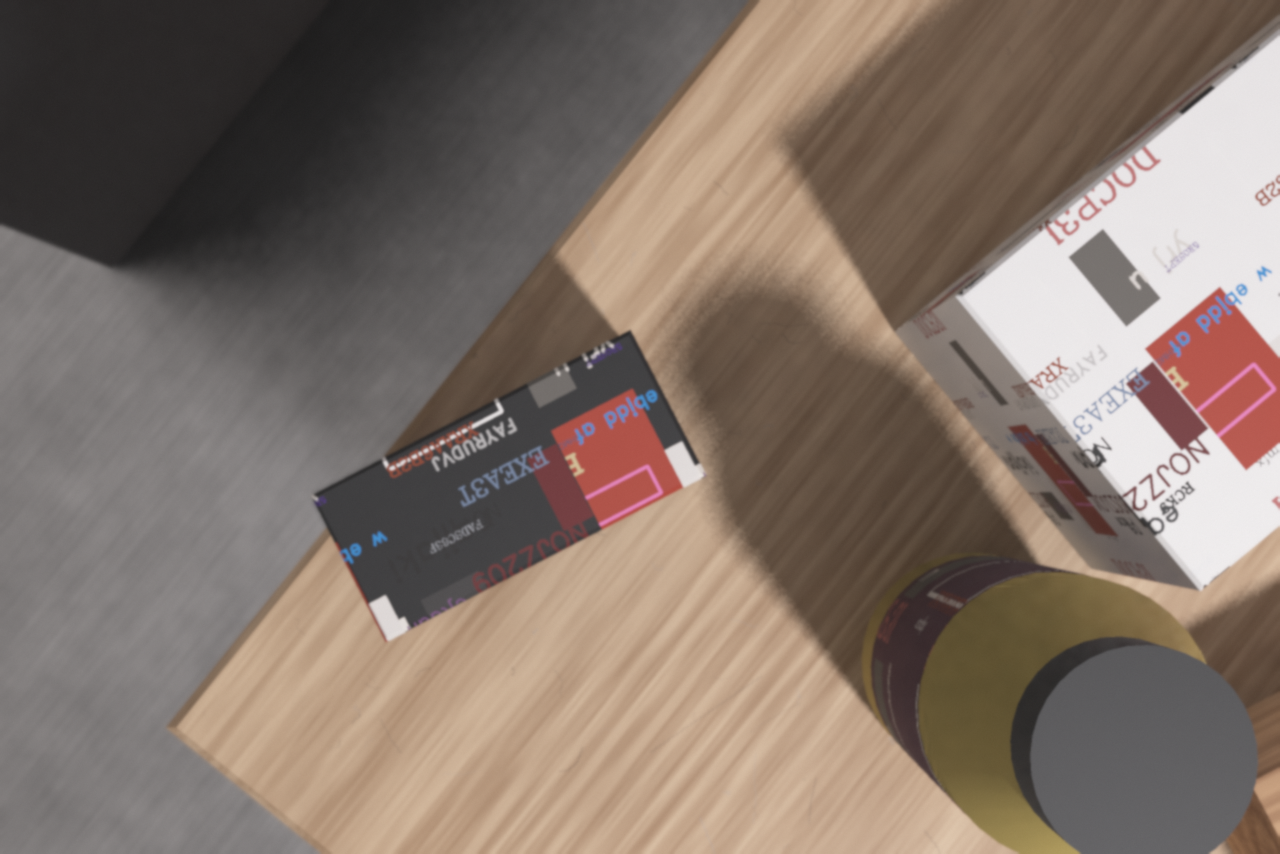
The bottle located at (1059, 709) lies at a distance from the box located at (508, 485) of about 4.2 inches.
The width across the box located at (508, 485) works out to 1.1 inches.
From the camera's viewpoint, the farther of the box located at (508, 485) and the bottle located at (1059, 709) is the box.
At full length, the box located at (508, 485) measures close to 2.4 inches.
